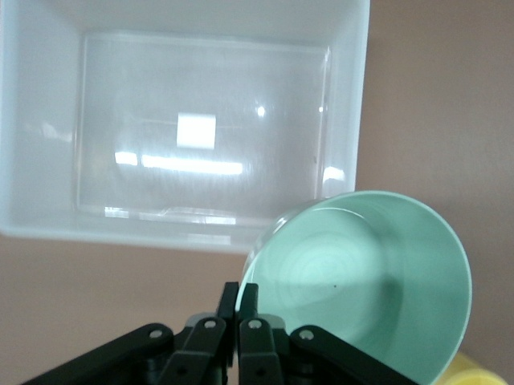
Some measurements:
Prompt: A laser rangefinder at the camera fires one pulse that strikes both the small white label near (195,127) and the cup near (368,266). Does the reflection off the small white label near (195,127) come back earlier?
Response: No.

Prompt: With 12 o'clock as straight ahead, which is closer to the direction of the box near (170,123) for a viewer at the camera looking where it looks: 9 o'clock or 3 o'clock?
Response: 9 o'clock.

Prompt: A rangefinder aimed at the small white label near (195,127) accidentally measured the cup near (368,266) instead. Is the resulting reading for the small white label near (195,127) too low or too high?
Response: Too low.

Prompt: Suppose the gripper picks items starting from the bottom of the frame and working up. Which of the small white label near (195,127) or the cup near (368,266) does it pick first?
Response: The cup.

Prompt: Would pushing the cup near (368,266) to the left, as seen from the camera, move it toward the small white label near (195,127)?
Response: Yes.

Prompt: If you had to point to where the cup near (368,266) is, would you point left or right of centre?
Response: Right.

